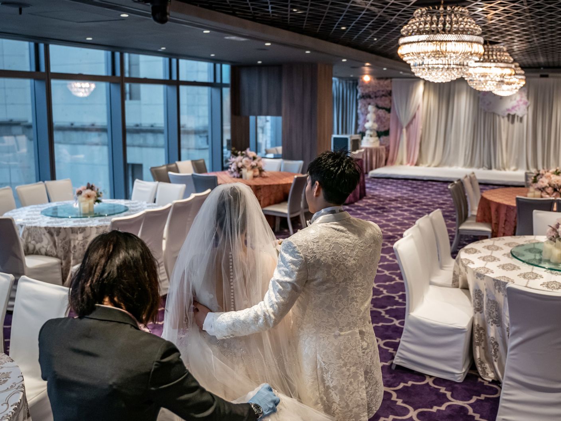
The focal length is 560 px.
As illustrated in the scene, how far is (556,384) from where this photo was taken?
3117mm

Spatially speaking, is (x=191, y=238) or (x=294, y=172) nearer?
(x=191, y=238)

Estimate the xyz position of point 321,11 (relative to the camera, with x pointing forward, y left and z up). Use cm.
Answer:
(639, -46, 227)

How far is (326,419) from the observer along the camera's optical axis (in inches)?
86.9

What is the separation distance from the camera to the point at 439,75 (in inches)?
213

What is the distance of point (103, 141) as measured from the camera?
9306 millimetres

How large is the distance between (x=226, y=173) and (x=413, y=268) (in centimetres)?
548

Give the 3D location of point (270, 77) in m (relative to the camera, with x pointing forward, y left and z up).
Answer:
(10.99, 0.19, 2.60)

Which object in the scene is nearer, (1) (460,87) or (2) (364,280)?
(2) (364,280)

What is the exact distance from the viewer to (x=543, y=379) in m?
3.14

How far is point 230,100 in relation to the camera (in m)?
11.6

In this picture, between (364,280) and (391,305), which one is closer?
(364,280)

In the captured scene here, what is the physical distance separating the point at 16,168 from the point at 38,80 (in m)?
1.28

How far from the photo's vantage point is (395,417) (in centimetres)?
335

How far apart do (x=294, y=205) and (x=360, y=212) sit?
2348 mm

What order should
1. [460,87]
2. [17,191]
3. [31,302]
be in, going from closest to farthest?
1. [31,302]
2. [17,191]
3. [460,87]

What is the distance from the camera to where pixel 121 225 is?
4.69m

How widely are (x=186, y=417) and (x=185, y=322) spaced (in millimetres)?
880

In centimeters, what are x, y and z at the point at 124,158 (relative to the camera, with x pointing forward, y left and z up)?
(930, 258, 86)

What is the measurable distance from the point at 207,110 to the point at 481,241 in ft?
26.3

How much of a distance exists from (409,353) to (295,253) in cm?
219

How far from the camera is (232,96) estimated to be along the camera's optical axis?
37.8 ft

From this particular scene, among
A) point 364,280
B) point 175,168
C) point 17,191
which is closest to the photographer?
point 364,280
